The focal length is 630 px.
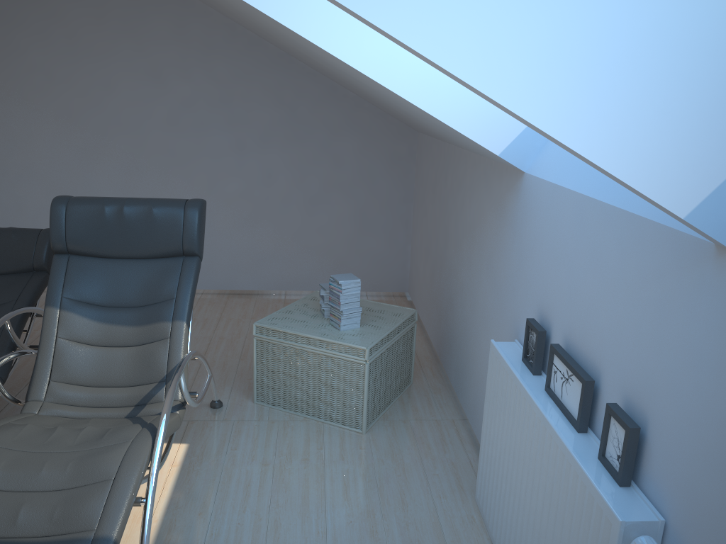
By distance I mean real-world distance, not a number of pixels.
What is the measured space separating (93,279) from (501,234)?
1996 millimetres

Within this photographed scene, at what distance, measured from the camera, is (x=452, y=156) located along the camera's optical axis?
13.4ft

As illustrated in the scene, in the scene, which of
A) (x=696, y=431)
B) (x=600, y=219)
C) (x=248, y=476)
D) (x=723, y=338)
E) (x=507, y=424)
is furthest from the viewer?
(x=248, y=476)

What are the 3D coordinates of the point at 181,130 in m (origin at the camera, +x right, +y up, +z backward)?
(-1.53, 1.19, -5.31)

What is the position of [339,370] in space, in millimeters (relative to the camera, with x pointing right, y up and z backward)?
(-126, -540, -3433)

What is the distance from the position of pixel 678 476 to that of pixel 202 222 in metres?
2.41

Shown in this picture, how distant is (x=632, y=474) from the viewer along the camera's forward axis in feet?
5.60

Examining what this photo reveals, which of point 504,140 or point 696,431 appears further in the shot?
point 504,140

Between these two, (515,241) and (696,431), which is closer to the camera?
(696,431)

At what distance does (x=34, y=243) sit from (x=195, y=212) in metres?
1.24

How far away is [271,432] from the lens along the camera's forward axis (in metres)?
3.43

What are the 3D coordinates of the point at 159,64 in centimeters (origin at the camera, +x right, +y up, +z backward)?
(-166, 171, -515)

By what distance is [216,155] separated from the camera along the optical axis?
5383mm

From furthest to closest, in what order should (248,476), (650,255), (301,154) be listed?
(301,154) > (248,476) > (650,255)

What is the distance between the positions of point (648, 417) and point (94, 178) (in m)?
4.93

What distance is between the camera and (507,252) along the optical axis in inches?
114

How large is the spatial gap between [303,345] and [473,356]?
0.95 meters

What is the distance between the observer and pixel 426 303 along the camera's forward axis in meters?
4.92

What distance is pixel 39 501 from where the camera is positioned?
2.07 meters

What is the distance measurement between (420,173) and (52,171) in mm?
3109

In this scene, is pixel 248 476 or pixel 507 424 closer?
pixel 507 424

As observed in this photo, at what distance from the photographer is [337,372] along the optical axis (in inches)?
136

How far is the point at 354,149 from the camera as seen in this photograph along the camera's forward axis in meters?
5.46
